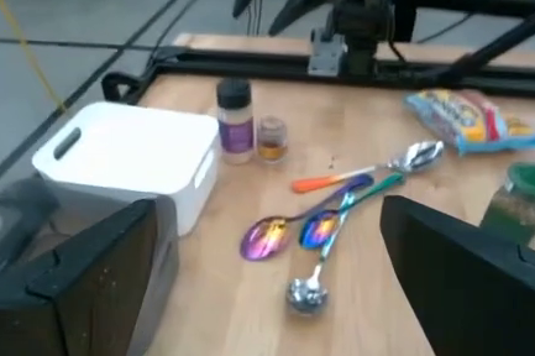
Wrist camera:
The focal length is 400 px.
**Question:** Would the test x > width / 2 evaluate to true for the jar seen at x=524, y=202?
**Answer:** yes

**Question:** Tapping the jar on its right side as the camera sees it: will that move the jar away from the black lid?
**Answer:** no

**Question:** Would the jar have a smaller row number than the black lid in an image array where row 0 is the top?
**Answer:** no

